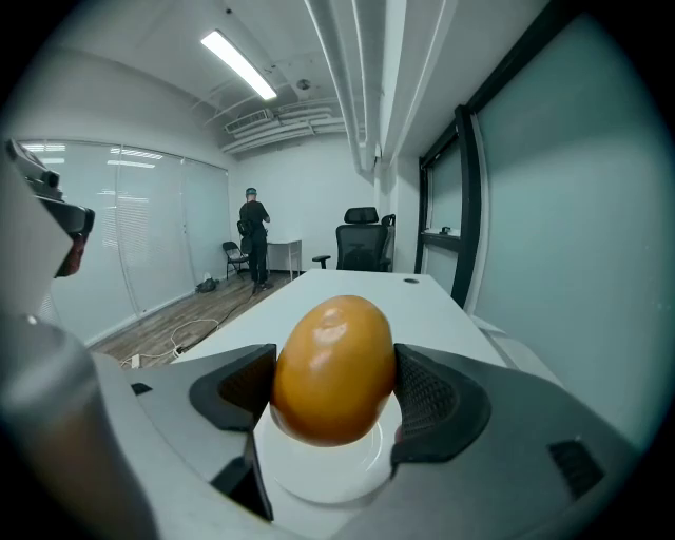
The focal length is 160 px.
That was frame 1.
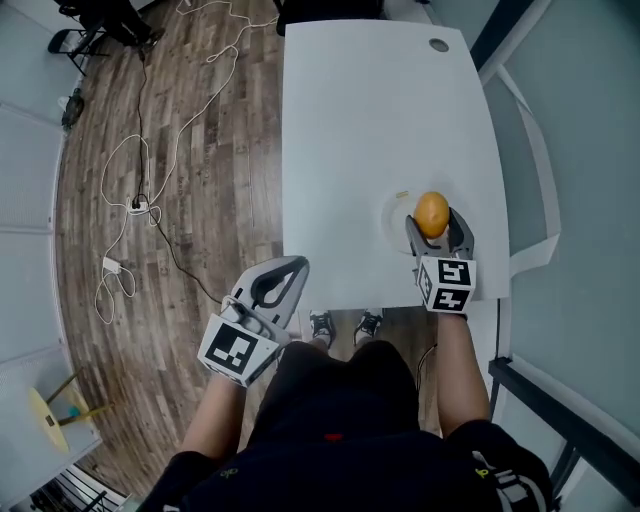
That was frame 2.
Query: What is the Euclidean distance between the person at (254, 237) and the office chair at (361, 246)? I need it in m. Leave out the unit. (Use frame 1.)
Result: 1.83
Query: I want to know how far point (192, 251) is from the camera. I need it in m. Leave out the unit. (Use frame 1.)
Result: 2.28
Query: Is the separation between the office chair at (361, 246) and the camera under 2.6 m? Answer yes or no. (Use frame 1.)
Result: yes
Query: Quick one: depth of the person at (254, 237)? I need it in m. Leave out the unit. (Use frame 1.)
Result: 2.42
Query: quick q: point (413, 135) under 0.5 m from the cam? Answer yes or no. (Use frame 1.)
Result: no
